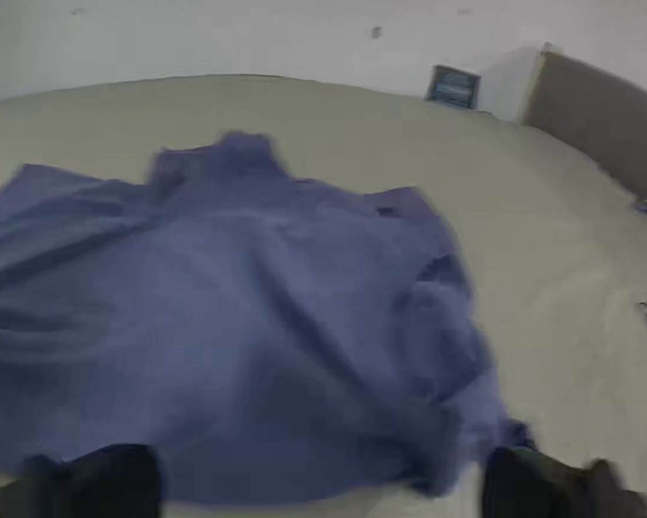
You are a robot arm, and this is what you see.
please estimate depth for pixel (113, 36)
80.4 cm
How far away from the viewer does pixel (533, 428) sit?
19.2 cm
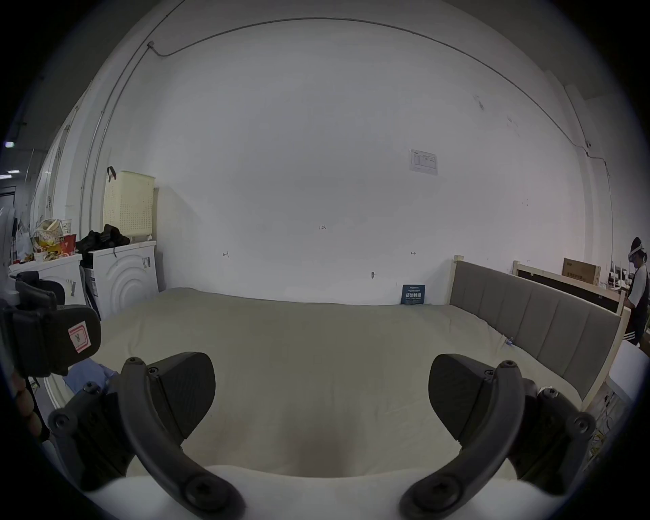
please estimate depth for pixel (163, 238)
116.0 cm
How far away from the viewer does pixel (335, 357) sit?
62.2 cm
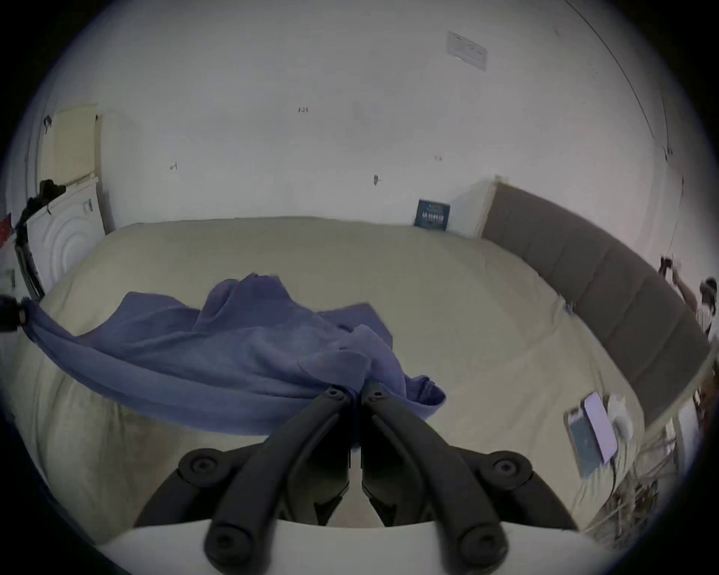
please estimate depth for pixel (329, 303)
40.3 cm
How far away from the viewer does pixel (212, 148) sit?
64.8 cm
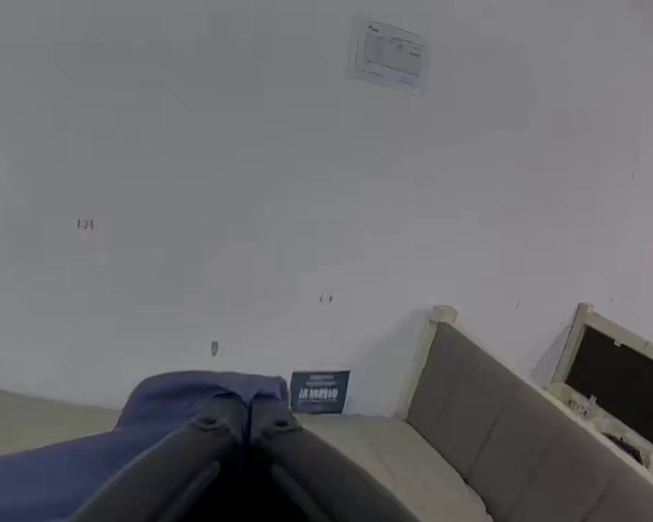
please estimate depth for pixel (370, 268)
107.6 cm
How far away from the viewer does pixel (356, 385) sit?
117.8 cm
